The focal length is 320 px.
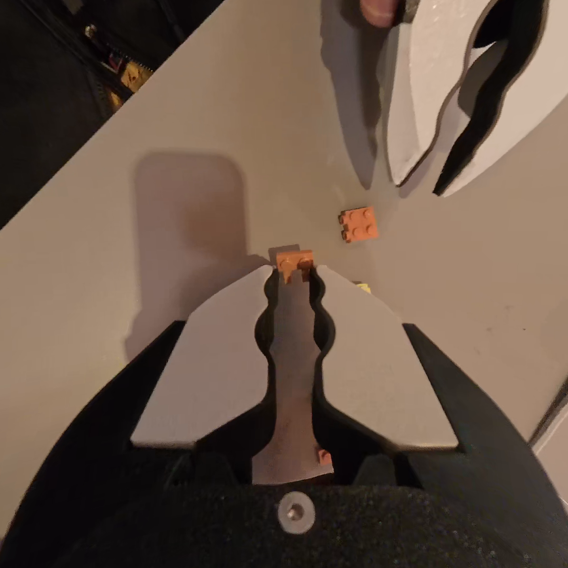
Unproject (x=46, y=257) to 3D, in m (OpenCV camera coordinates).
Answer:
(-0.097, -0.011, 0.136)

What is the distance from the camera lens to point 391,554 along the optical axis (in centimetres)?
4.4

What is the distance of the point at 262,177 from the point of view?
0.16 meters

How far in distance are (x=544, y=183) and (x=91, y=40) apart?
27.0 cm

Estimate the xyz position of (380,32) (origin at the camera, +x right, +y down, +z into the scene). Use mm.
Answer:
(53, -136, 175)

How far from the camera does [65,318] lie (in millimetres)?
137

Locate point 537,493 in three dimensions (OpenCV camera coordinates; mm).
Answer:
(45, 37, 54)

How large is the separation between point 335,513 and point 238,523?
0.01 meters

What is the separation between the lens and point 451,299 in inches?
7.23

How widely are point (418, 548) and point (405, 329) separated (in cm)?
5.6

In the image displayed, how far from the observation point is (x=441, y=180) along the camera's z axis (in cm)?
14.2

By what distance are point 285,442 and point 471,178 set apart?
0.493ft

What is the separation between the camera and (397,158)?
0.435 feet

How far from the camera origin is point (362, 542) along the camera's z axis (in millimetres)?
45

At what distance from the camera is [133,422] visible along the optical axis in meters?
0.07

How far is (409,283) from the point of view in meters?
0.18

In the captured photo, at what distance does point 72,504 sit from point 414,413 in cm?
6.6
